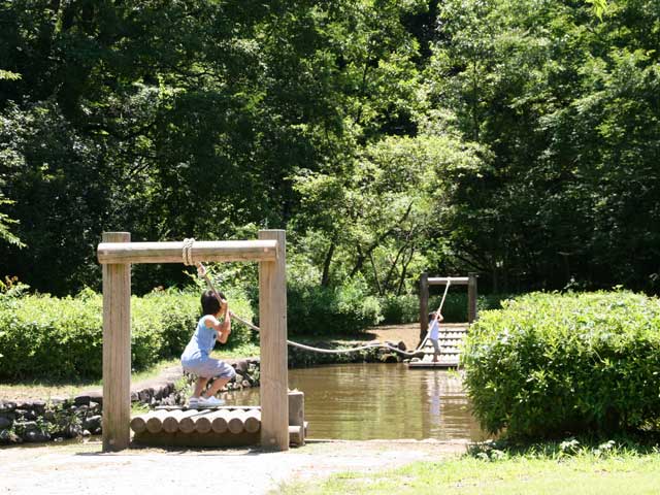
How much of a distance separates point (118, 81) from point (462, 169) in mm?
12811

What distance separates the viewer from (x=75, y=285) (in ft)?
83.7

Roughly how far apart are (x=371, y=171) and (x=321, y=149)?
2.08 meters

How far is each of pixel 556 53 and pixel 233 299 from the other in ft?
51.1

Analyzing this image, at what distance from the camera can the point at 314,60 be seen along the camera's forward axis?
101ft

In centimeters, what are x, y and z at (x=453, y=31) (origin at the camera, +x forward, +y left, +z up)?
(3441, -469, 823)

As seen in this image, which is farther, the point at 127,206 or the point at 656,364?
the point at 127,206

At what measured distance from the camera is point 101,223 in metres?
25.8

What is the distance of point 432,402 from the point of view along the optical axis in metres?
16.2

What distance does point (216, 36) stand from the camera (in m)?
27.9

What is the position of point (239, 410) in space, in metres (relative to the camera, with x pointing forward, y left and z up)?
(9.82, 0.98, -1.78)

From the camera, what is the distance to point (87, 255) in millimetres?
24922

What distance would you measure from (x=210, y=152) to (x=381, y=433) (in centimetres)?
1557

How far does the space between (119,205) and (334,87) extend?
358 inches

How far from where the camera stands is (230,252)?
9320 millimetres

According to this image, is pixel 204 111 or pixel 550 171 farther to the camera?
pixel 550 171

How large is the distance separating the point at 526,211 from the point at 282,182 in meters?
9.05

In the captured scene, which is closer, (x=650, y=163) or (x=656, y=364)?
(x=656, y=364)

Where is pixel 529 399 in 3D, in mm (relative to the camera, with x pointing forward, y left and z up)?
(8078, -1784, -1360)

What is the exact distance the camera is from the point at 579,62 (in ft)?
101

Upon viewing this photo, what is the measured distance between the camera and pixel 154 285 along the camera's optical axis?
2836 cm

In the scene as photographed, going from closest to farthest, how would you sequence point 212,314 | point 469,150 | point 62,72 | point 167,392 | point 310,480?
point 310,480 < point 212,314 < point 167,392 < point 62,72 < point 469,150

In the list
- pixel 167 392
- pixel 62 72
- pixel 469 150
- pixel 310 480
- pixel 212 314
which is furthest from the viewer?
pixel 469 150
